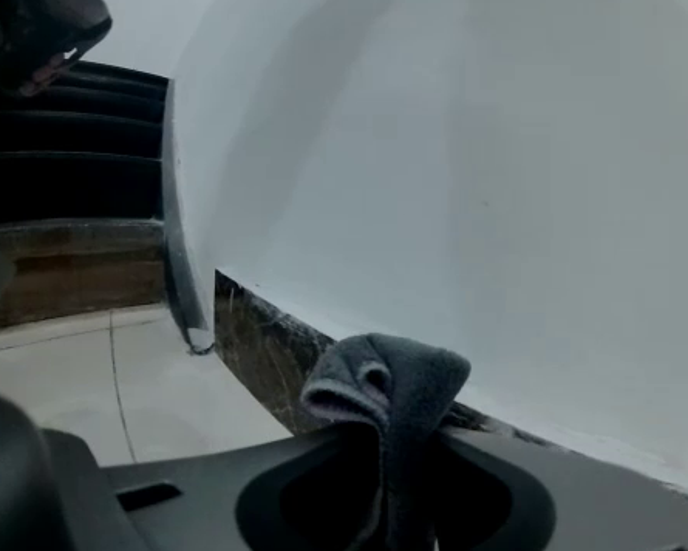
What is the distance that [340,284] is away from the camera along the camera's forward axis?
17.3 centimetres

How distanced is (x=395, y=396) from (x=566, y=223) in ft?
0.395

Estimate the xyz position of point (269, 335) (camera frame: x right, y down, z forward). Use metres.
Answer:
(-0.069, 0.053, 0.208)

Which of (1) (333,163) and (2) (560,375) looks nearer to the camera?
(2) (560,375)

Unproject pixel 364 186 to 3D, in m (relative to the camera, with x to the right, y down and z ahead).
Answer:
(0.013, -0.063, 0.160)

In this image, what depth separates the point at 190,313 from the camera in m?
0.326

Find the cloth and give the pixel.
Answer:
[387, 375]

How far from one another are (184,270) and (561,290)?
47.1 cm

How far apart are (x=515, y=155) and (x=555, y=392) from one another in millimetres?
132

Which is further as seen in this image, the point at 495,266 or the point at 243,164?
the point at 243,164

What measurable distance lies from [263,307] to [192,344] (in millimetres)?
173

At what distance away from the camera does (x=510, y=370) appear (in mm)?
97

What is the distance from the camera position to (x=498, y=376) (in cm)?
10.1

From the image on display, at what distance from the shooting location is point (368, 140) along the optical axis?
0.519 feet

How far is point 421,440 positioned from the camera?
81mm

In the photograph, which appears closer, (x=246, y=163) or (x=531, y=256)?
(x=531, y=256)

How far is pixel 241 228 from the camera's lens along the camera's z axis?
0.271 meters

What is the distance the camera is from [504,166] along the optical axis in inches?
3.98
